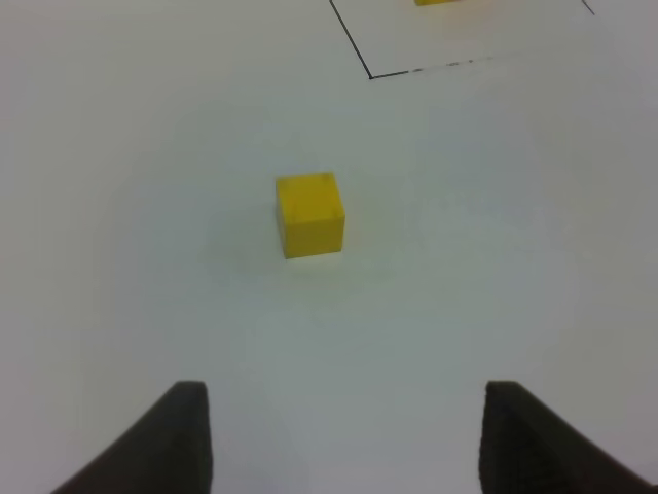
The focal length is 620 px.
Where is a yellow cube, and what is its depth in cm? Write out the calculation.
Pixel: (309, 215)
Edges: (306, 174), (316, 254)
Size in pixels = sqrt((316 - 306)^2 + (254 - 174)^2) = 81 px
Actual size: about 5.5 cm
Distance = focal length * actual size / size in pixels = 620 * 5.5 / 81 = 42.1 cm
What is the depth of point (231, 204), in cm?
45.6
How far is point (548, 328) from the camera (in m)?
0.395
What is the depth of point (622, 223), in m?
0.442
